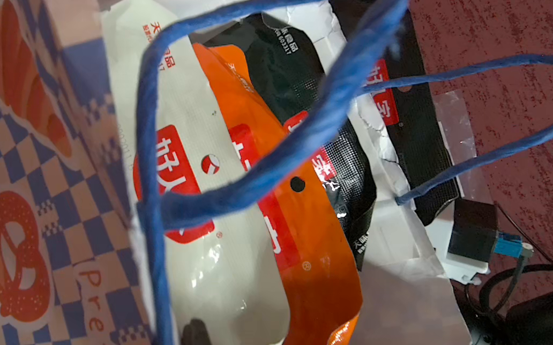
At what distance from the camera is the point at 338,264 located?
21.4 centimetres

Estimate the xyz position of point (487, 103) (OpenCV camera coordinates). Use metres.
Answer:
(0.362, -0.123, 0.763)

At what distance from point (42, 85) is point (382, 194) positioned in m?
0.229

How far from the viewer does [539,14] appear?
27.39 inches

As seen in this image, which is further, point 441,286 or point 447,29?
point 447,29

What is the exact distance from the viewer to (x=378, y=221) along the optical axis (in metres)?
0.272

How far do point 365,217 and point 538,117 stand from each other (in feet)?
1.979

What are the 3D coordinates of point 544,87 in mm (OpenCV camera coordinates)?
(418, -138, 714)

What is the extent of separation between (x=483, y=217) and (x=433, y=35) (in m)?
0.576

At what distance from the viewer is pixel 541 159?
734 mm

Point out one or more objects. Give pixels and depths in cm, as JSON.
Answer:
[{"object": "cream condiment packet", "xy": [194, 160], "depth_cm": 16.6}]

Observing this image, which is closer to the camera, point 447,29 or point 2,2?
point 2,2

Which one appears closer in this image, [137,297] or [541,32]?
[137,297]

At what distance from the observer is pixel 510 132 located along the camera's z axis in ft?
2.469

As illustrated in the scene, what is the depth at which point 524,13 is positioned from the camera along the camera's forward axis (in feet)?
2.317

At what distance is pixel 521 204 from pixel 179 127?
0.750 m

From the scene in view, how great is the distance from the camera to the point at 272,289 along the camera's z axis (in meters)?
0.191

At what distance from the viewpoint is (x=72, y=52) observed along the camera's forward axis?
0.064 meters
